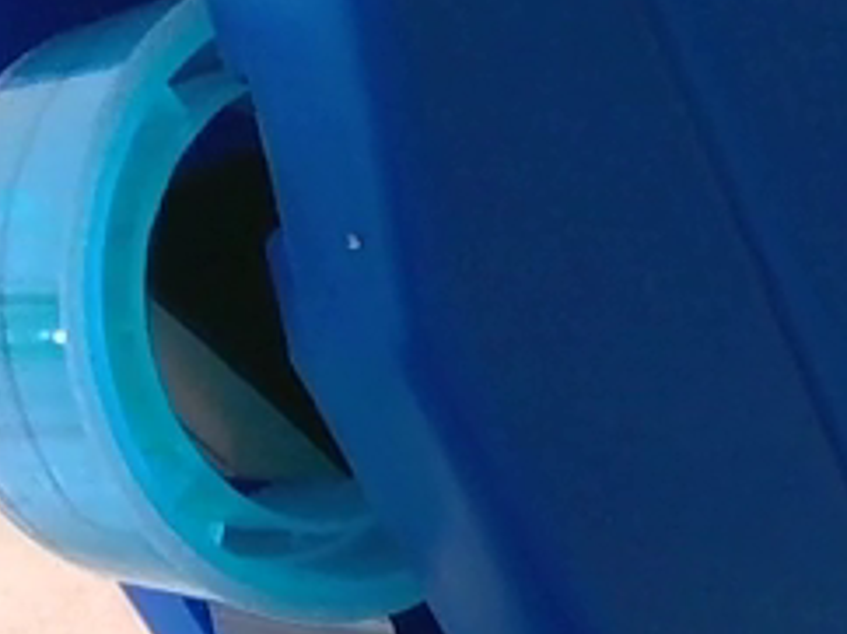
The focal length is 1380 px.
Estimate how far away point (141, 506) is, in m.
0.07
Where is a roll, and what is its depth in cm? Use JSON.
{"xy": [131, 313], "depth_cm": 7.2}
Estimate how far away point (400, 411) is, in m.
0.07
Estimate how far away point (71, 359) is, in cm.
7.2
